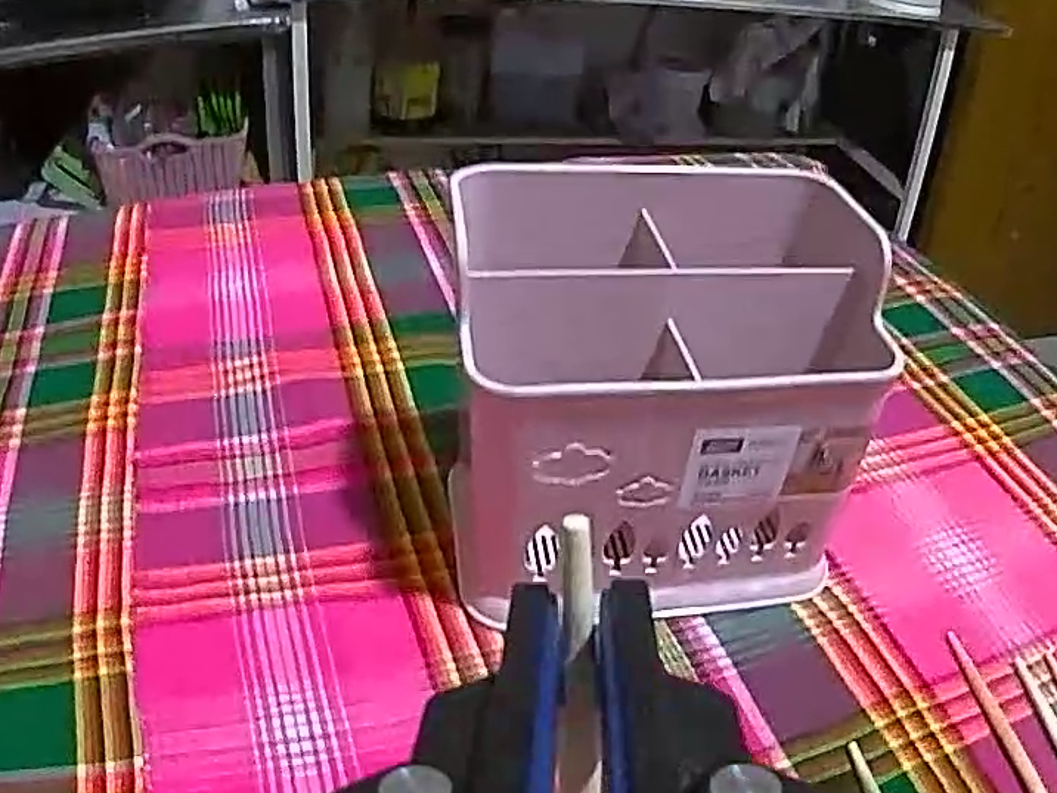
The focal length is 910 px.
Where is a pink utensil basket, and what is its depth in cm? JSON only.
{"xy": [679, 355], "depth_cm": 30.5}
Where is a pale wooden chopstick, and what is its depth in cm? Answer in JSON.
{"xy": [1000, 728], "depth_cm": 29.6}
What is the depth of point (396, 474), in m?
0.39
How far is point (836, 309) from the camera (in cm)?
32.4
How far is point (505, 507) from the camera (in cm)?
29.5
